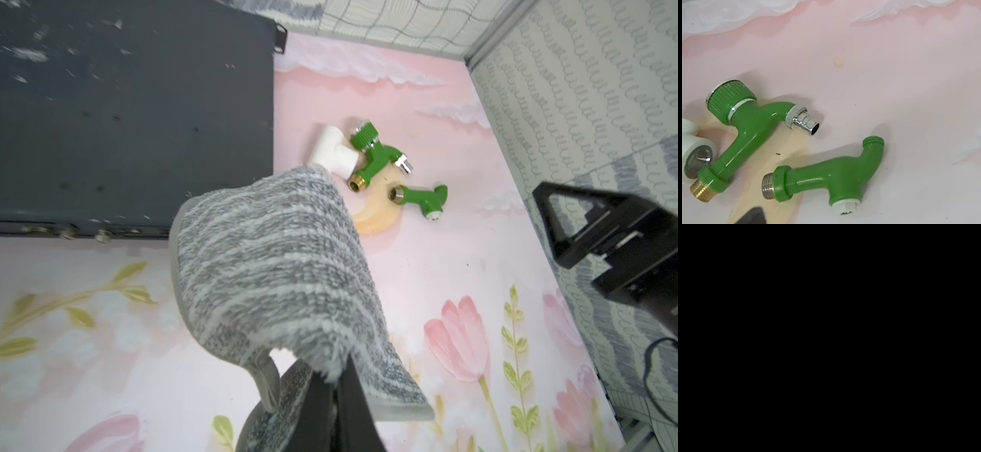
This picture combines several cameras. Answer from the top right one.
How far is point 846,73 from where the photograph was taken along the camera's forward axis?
31.1cm

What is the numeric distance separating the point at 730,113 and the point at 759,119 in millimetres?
29

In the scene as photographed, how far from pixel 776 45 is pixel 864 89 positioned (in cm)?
13.0

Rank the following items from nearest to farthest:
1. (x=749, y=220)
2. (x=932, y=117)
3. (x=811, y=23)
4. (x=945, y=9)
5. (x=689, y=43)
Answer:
1. (x=749, y=220)
2. (x=932, y=117)
3. (x=945, y=9)
4. (x=811, y=23)
5. (x=689, y=43)

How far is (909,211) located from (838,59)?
170mm

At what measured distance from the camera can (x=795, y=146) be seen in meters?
0.29

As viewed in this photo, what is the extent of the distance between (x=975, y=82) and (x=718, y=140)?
272mm

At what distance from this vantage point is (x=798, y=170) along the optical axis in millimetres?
261

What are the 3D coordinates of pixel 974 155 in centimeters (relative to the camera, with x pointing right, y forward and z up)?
(13.0, 23.7, -3.8)

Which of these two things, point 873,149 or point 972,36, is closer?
point 873,149

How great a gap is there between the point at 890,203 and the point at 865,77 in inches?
4.91

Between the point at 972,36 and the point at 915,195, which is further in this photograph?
the point at 972,36

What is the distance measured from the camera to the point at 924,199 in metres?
0.24

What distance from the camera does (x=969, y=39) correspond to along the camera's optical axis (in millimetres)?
282

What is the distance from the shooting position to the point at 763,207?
280 millimetres

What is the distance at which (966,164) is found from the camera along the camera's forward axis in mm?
237

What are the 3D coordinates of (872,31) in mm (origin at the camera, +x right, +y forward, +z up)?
(50, 325, 92)

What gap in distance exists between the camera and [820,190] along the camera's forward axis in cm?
27.0

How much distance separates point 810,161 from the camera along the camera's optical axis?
0.931ft

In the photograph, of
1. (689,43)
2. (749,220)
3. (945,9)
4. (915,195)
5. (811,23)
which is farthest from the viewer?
(689,43)

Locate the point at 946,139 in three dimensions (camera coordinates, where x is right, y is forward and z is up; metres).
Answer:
(0.109, 0.250, -0.025)

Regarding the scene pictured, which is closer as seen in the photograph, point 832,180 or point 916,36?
point 832,180

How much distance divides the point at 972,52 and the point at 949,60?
0.093ft
